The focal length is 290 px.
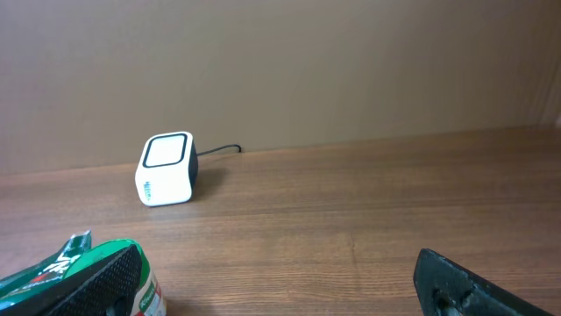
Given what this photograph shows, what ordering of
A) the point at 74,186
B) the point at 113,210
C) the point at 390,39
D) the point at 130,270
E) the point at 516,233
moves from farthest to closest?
the point at 74,186
the point at 390,39
the point at 113,210
the point at 516,233
the point at 130,270

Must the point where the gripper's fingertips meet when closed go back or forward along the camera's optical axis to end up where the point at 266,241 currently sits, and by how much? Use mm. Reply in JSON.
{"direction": "forward", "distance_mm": 283}

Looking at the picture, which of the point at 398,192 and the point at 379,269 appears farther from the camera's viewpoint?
the point at 398,192

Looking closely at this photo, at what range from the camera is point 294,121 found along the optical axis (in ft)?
2.03

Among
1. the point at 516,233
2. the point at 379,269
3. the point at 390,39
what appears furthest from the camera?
the point at 390,39

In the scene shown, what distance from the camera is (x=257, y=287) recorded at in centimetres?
31.3

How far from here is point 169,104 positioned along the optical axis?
60.7cm

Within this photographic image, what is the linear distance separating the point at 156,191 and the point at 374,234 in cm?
34.7

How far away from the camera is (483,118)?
607mm

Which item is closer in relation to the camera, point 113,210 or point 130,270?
point 130,270

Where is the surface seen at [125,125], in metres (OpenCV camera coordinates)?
(-0.340, -0.071, 0.631)

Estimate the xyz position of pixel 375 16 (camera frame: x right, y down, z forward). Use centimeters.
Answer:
(18.0, -26.0, 52.2)

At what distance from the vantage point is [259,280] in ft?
1.06

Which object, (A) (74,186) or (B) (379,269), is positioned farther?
(A) (74,186)

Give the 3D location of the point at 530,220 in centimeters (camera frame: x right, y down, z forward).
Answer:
(32.3, 8.2, 36.0)

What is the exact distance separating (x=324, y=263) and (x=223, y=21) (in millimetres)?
457

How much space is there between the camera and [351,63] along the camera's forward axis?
0.56 metres

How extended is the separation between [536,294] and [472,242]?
2.90 inches

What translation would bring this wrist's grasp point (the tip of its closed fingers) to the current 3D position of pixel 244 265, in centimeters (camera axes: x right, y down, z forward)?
(-4.0, 9.7, 25.0)

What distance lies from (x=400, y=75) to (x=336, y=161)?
0.713 ft

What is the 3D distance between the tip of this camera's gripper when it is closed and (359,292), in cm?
24.0

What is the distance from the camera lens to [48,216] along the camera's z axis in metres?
0.50

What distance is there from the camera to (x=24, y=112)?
0.62 m

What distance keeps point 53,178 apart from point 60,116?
0.476ft

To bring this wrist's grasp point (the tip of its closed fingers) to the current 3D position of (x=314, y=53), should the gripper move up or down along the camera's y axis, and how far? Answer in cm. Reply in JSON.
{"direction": "up", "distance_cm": 23.6}

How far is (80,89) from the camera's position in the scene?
597mm

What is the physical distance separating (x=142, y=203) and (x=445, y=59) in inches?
24.98
